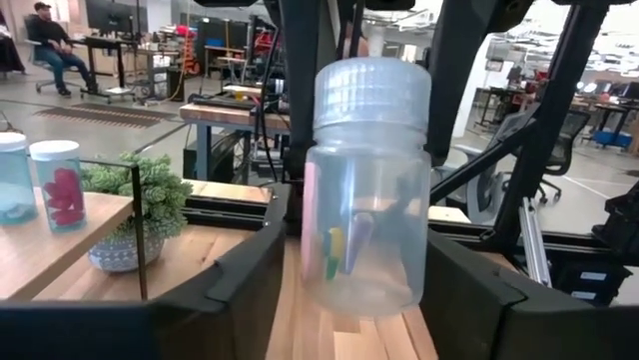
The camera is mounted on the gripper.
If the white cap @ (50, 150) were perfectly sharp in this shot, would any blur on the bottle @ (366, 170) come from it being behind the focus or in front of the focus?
In front of the focus
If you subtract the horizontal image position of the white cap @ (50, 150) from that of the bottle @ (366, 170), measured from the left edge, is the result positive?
Yes
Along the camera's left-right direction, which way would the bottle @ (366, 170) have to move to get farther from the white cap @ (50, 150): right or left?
Right
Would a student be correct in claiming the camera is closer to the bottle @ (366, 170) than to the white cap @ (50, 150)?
Yes
